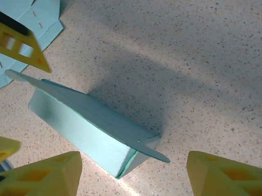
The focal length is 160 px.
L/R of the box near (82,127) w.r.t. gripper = Left
